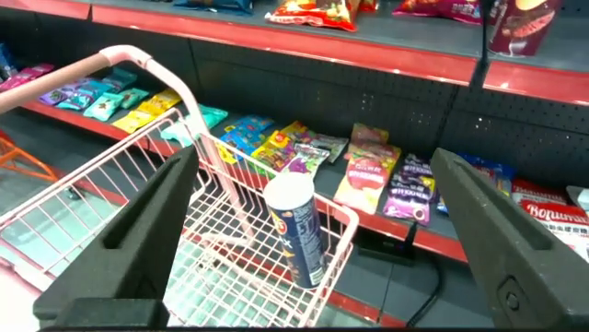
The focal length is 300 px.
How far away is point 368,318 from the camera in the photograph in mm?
967

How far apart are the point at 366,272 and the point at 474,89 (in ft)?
2.181

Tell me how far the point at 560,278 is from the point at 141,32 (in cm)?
129.9

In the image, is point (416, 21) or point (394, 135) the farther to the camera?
point (394, 135)

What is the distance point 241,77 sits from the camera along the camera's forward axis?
3.313 feet

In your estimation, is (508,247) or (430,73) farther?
(430,73)

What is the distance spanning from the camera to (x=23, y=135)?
1.720 metres

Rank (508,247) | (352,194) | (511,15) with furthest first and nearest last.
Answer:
(352,194), (511,15), (508,247)

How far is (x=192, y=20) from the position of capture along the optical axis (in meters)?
0.631

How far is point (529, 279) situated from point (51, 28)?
1.759 metres

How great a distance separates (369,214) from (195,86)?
0.806 meters

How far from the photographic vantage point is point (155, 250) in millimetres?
87

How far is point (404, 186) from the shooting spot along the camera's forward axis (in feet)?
2.593

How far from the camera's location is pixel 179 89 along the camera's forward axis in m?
0.605

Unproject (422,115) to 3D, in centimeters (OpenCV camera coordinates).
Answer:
(34.9, -16.1, 83.7)

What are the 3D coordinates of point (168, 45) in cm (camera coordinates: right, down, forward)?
(-46.3, -45.5, 105.3)

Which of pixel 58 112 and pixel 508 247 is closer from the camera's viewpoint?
pixel 508 247

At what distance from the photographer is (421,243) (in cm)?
71.7

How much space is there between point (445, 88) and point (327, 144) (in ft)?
1.172

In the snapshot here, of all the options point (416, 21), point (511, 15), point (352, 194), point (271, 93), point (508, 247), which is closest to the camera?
point (508, 247)

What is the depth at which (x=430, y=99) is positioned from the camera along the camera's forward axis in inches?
31.46

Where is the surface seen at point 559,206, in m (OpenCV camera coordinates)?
(0.613, 0.076, 0.706)

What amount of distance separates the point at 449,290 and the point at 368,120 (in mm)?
627
